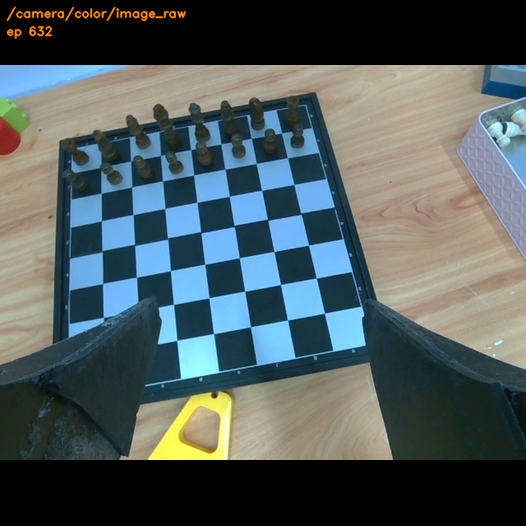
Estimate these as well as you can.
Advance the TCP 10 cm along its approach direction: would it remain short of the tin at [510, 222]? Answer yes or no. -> Yes
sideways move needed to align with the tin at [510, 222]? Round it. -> Right by 26 cm
